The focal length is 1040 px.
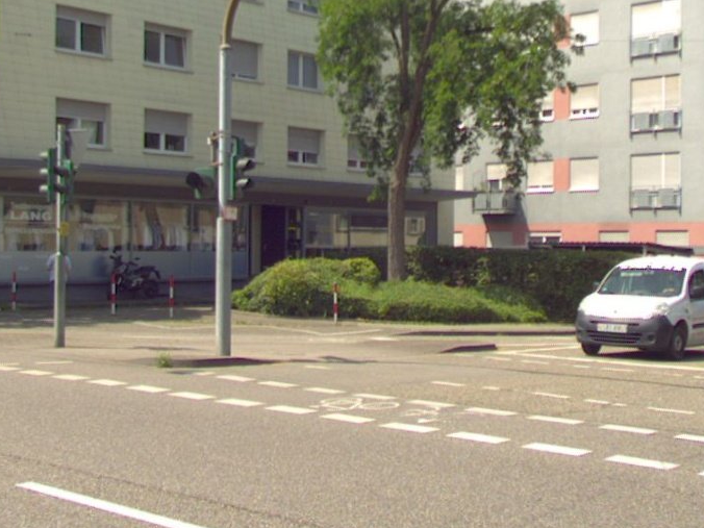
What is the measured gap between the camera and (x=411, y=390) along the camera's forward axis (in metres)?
13.5

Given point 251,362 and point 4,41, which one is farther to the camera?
point 4,41

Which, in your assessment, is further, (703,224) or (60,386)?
(703,224)

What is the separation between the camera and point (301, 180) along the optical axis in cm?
3899

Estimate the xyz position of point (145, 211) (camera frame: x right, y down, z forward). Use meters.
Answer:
(-6.72, -1.63, 33.49)

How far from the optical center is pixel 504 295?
32882mm

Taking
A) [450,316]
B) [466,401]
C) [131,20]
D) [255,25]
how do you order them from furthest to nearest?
[255,25] > [131,20] > [450,316] > [466,401]

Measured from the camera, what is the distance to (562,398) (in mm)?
13025

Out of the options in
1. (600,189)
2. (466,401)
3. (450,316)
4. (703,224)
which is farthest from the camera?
(600,189)

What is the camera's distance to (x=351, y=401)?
39.9ft

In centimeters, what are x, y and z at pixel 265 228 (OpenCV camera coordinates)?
(-337, -133, 3976)

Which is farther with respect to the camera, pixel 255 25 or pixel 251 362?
pixel 255 25

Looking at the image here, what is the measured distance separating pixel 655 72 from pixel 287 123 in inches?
840

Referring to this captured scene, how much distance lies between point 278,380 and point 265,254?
83.6 ft

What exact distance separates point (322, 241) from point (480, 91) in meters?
13.2

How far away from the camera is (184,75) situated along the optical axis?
3528 centimetres

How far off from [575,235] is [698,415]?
42.6 m

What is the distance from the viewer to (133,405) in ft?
37.0

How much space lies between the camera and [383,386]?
45.1ft

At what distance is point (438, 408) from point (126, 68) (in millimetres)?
24320

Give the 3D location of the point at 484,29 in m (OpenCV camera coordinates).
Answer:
(3.71, -6.41, 29.04)

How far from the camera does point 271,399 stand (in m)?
12.0

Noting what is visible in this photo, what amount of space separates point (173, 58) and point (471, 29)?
12.5m
